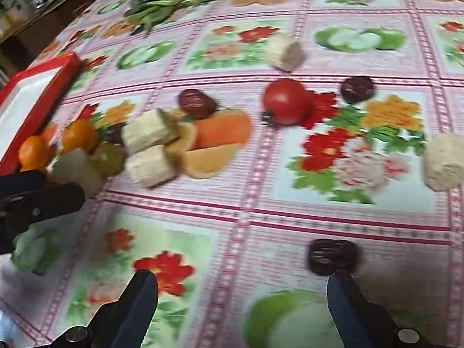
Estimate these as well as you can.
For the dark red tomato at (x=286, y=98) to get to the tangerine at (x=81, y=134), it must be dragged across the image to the left.
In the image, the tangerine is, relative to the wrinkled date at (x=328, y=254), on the left.
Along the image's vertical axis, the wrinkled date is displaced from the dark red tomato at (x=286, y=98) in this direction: down.
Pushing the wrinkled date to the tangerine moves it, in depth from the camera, farther
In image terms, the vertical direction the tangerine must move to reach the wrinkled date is down.
